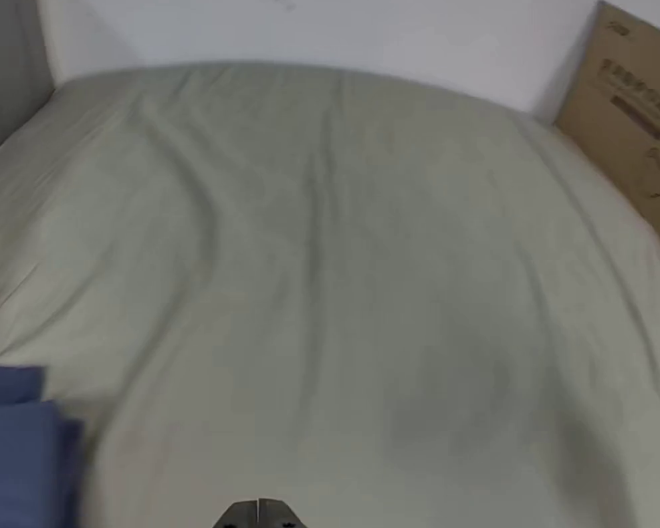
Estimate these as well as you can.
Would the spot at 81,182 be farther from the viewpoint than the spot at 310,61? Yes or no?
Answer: No.
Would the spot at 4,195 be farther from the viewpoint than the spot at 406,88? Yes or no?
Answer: No.
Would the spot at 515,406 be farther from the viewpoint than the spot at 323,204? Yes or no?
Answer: No.
